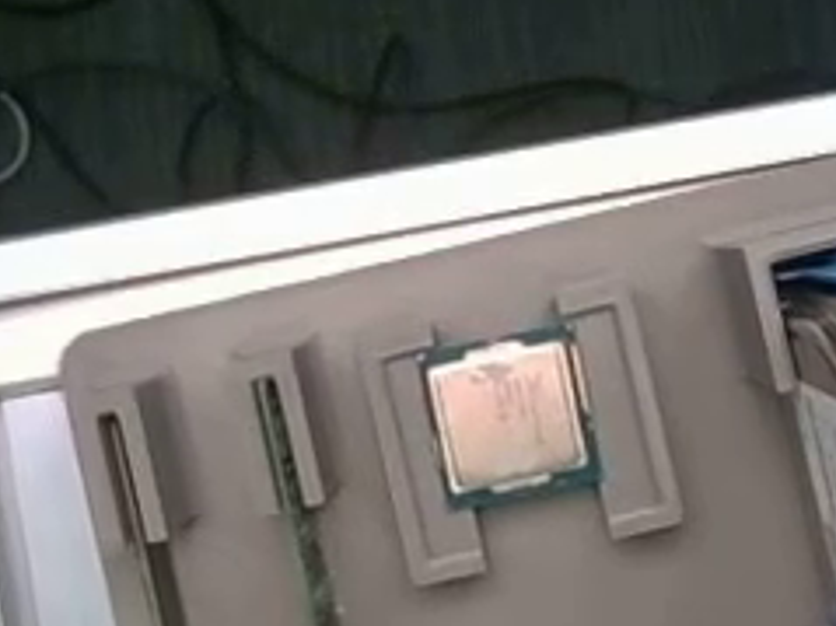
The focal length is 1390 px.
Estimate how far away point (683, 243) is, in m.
0.334
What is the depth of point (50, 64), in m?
1.133
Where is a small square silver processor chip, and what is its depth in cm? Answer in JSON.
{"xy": [508, 403], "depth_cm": 31.9}
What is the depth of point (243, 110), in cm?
113.5
